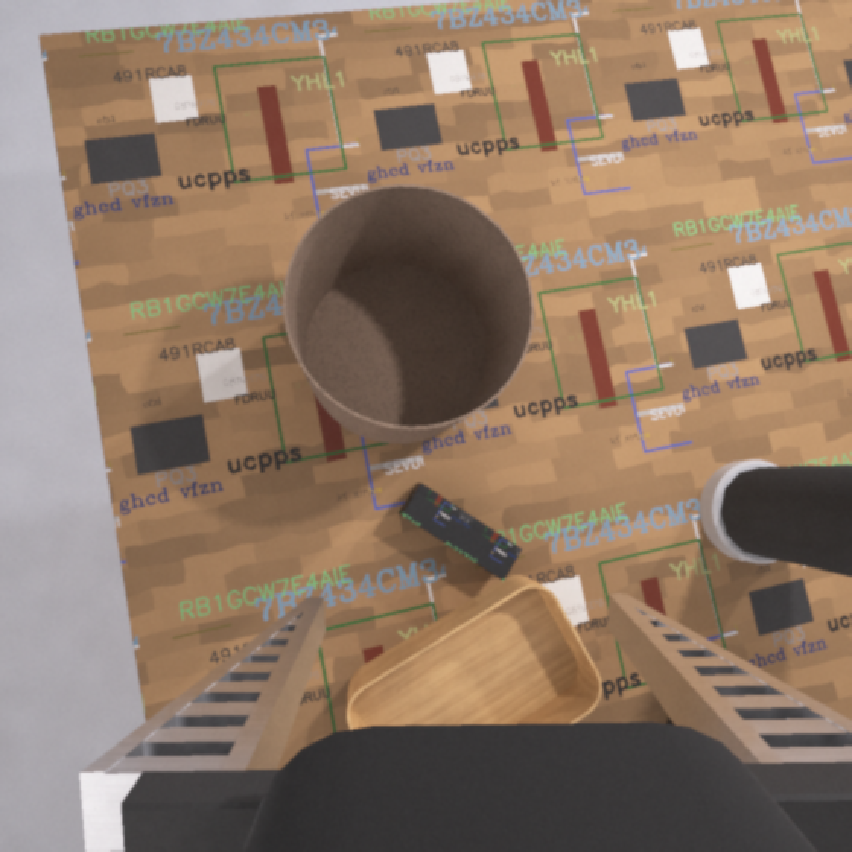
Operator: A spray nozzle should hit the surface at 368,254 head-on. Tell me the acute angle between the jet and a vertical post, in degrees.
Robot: 90°.
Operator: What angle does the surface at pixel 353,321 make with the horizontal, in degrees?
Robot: 0°.
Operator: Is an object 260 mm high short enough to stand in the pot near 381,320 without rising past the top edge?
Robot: No.
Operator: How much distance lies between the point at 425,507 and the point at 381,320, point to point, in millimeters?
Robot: 163 mm.
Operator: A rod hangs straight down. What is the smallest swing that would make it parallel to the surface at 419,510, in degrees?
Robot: 90°.
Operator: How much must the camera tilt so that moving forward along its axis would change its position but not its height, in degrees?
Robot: 81°.
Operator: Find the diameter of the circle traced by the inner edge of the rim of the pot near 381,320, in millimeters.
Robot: 154 mm.
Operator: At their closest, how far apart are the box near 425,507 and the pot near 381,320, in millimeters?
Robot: 34 mm.
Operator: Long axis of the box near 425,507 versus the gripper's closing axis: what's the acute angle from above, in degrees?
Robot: 33°.
